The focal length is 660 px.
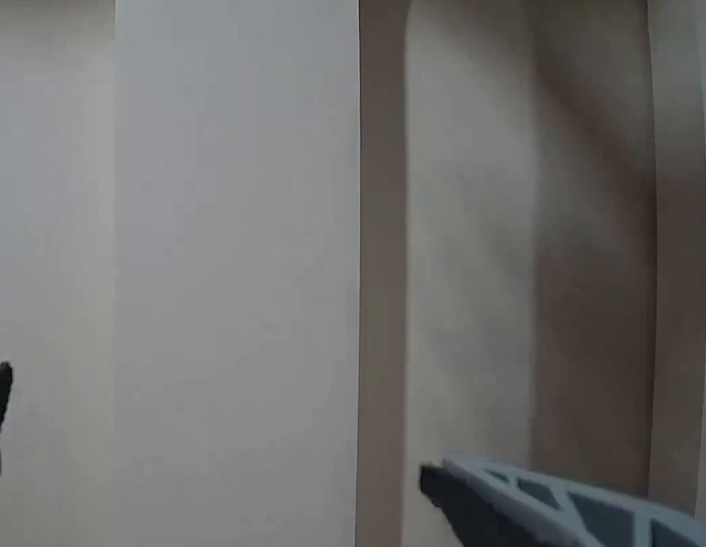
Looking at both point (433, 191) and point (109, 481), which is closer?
point (109, 481)

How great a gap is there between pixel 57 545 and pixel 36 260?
0.665m

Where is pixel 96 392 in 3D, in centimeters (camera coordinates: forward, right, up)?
(140.8, -56.8, -27.4)

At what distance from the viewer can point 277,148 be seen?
4.320 ft

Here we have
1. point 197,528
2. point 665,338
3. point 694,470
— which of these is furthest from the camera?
point 665,338

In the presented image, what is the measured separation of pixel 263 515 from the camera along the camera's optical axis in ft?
4.319

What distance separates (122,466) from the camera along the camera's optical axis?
1254 mm

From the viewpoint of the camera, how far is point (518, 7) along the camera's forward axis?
1641 millimetres

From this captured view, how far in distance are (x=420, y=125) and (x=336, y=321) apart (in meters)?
0.544

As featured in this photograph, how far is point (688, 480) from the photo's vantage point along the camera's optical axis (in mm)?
1549

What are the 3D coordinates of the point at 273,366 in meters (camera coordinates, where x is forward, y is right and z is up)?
(1.318, -0.151, -0.189)

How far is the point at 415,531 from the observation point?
1.585m

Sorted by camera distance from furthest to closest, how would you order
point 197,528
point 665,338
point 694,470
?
1. point 665,338
2. point 694,470
3. point 197,528

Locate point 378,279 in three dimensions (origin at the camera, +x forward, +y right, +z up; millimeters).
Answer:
(1563, 68, -14)

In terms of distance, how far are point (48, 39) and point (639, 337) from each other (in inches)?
62.80

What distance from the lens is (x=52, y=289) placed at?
1.387 meters

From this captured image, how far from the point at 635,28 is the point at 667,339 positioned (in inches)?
30.61

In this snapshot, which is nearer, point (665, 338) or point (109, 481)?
point (109, 481)

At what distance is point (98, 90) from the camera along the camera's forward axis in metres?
1.407

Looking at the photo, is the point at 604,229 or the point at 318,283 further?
the point at 604,229

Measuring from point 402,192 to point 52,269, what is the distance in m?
0.831

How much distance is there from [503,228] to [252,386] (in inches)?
28.51

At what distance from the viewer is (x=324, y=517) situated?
4.406ft
